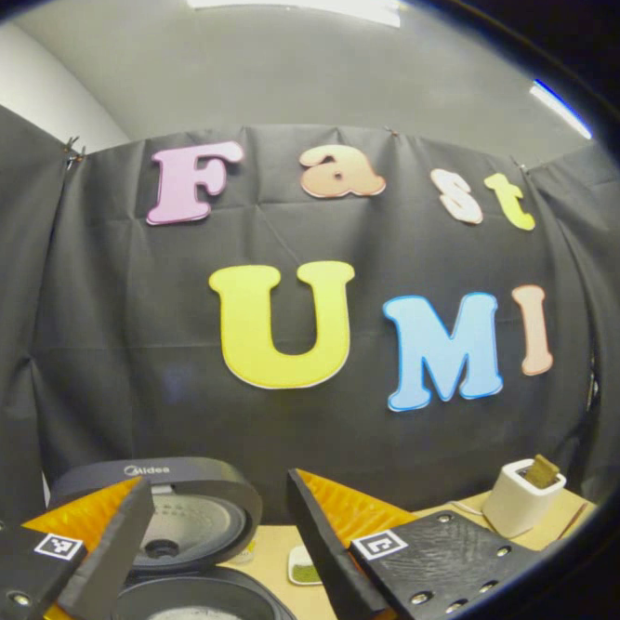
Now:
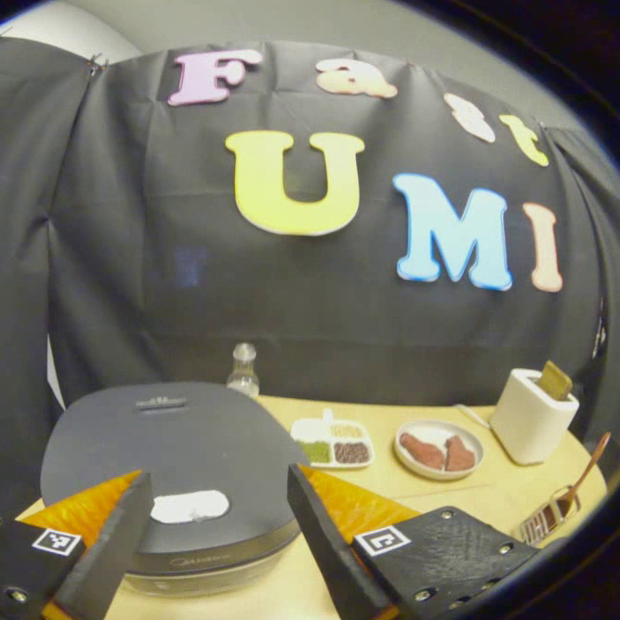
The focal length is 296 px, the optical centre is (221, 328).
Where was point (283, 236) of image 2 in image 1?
[274, 390]
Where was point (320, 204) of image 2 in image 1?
[310, 355]
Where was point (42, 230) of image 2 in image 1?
[25, 372]
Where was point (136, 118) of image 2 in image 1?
[114, 242]
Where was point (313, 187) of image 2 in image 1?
[303, 333]
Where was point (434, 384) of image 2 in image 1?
[429, 493]
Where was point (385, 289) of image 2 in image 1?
[376, 423]
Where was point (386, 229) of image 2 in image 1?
[376, 360]
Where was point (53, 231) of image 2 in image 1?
[36, 372]
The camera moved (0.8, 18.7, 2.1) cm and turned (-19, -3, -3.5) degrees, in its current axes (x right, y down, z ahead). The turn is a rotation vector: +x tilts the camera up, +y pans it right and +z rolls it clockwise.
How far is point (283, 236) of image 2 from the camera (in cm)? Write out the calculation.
In image 1: (274, 390)
Lens distortion: too large to triangulate
Estimated depth ~ 67.1 cm
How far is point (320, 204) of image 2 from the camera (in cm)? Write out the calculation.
In image 1: (310, 355)
Lens distortion: too large to triangulate
Estimated depth ~ 61.8 cm
